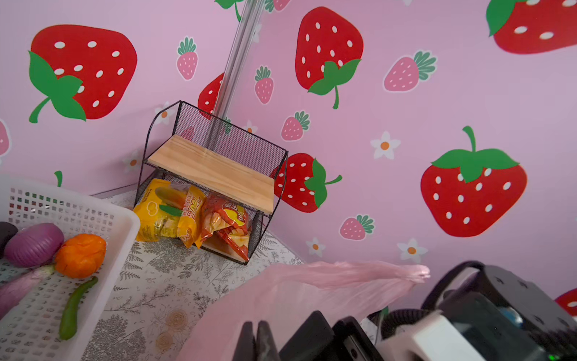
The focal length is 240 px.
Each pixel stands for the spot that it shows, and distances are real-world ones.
Pixel (113,4) to pixel (113,80), how far?

12.6 cm

Tell me the distance between the camera and pixel (113,80).

46.6 cm

For my depth test, please say which of pixel (37,73) and pixel (83,335) is the farther object.

Pixel (37,73)

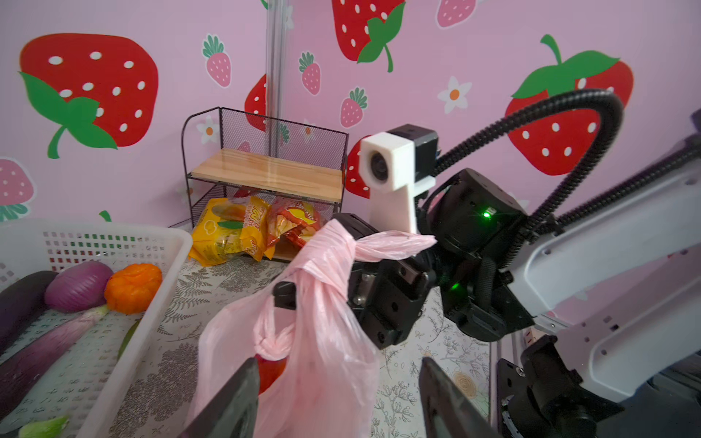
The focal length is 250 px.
Pixel (213,201) to pixel (579,410), how far?

66.3 cm

Tell me the distance between the camera and pixel (363,263).

17.4 cm

For my depth test, please say which of pixel (240,308) and pixel (68,326) is the farther object.

Pixel (68,326)

